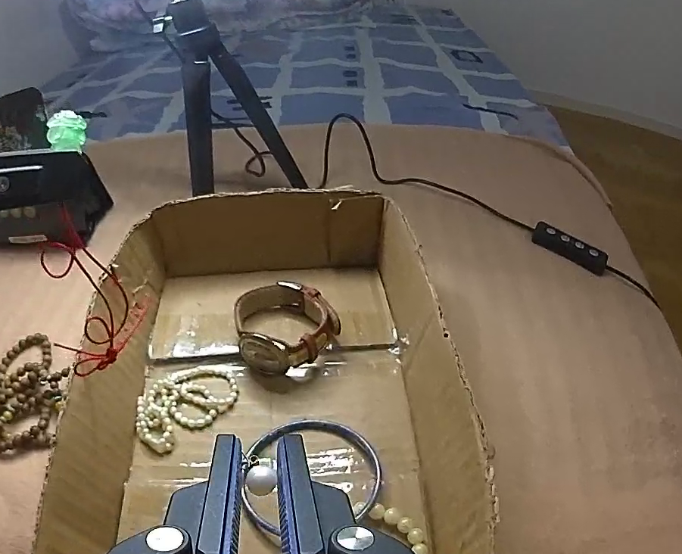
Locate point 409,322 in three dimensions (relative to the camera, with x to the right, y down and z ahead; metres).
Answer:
(0.040, 0.026, 0.265)

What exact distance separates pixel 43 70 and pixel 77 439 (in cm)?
107.0

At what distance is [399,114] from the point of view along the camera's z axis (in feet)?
1.914

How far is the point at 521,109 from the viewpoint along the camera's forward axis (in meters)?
0.633

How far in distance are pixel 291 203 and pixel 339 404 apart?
0.135 meters

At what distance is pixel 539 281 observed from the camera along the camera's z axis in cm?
34.0

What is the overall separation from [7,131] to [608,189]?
4.349ft

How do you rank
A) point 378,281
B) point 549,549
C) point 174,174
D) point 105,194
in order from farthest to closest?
point 174,174, point 105,194, point 378,281, point 549,549

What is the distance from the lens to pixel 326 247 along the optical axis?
0.327 metres

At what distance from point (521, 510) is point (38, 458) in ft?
0.902

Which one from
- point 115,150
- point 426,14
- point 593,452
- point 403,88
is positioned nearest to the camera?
point 593,452

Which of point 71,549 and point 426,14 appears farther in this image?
point 426,14

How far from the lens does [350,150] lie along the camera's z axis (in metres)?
0.480

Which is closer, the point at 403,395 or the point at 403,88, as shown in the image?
the point at 403,395

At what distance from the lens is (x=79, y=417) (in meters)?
0.184

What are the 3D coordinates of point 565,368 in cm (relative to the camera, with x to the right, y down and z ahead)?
(15.1, 5.5, 28.0)

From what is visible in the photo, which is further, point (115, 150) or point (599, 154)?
point (599, 154)

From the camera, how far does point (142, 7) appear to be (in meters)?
0.905

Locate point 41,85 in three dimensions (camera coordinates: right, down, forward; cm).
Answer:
(-67.6, -48.2, 86.9)

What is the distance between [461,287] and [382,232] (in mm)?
71

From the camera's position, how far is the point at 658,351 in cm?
29.3

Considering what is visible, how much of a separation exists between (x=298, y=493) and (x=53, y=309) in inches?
11.96

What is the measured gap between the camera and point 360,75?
0.718 metres
